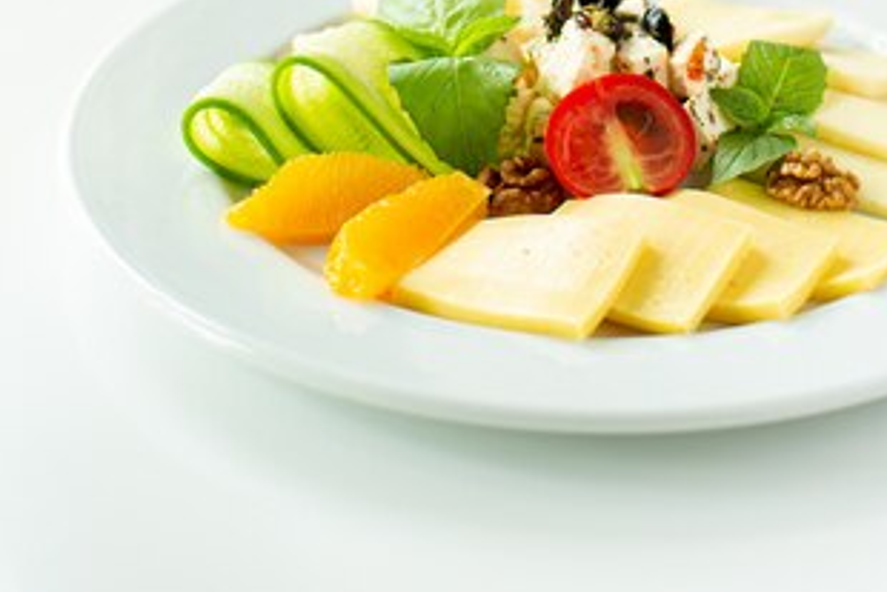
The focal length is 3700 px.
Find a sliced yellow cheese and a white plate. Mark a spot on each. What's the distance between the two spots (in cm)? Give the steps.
Sliced yellow cheese: pixel (527, 275), depth ≈ 104.7 cm
White plate: pixel (628, 384), depth ≈ 101.5 cm
Difference in the image plane ≈ 3.8 cm
Depth difference = 104.7 - 101.5 = 3.2 cm
Straight-line distance = √(difference in the image plane² + depth difference²) = √(3.8² + 3.2²) = 5.0 cm
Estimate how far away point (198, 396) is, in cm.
105.4
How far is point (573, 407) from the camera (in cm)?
100.1
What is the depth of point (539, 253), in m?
1.054
